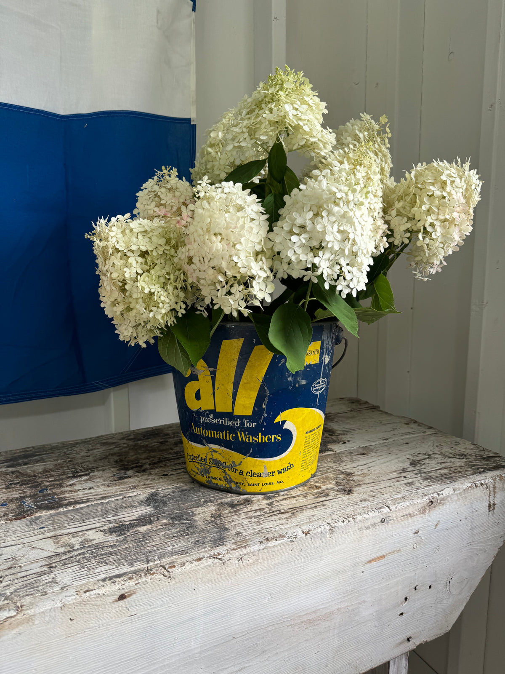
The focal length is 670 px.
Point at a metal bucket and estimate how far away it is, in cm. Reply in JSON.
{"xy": [254, 411], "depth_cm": 106.0}
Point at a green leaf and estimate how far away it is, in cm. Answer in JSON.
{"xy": [291, 334], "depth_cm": 98.5}
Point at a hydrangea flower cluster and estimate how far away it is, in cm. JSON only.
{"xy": [277, 228], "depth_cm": 95.8}
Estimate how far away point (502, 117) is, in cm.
128.7
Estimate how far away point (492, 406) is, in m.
1.362
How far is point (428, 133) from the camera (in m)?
1.494
